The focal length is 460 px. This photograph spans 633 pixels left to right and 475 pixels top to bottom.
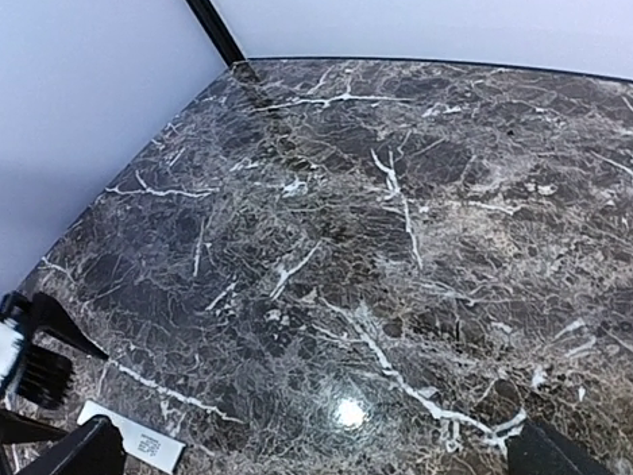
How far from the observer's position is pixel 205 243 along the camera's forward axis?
506mm

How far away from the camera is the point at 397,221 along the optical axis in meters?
0.406

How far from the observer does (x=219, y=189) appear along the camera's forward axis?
1.858 ft

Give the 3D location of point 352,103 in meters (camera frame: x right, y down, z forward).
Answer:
(0.046, -0.168, 0.564)

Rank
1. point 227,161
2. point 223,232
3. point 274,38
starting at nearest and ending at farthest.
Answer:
point 223,232 → point 227,161 → point 274,38

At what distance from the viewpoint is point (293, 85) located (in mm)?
662

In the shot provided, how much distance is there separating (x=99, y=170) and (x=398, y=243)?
0.593 m

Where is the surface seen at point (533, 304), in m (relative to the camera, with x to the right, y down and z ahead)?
(0.153, 0.048, 0.301)

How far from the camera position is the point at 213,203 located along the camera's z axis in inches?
21.67

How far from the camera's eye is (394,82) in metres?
0.555

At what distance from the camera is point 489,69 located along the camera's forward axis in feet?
1.609

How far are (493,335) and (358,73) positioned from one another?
1.409 feet

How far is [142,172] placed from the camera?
2.305 ft

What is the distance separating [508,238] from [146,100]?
2.254 ft

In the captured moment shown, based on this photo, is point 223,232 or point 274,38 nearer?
point 223,232

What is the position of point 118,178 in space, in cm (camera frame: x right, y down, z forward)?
(-33.8, -9.8, 73.5)

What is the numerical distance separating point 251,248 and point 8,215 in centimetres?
49.0

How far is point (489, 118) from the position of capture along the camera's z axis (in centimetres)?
43.9

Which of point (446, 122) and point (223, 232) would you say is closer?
point (446, 122)

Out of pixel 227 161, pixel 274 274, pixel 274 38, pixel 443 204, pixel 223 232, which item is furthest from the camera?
pixel 274 38

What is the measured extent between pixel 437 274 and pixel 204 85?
68.1 cm

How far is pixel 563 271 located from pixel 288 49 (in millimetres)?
632

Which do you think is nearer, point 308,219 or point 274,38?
point 308,219
